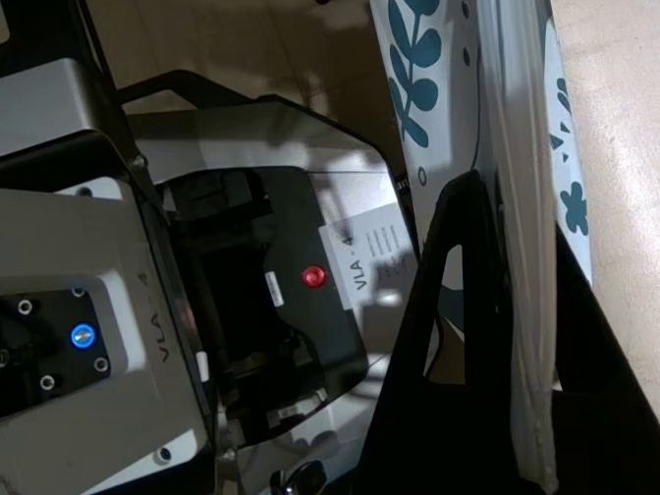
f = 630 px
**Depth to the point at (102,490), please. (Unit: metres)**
0.445 metres

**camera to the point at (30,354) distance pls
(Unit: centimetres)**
46.3 centimetres

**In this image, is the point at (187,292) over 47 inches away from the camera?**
No

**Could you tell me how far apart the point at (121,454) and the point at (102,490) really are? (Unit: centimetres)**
11.5 centimetres

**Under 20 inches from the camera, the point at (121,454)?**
Yes

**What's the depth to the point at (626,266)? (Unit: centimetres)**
21.4 centimetres

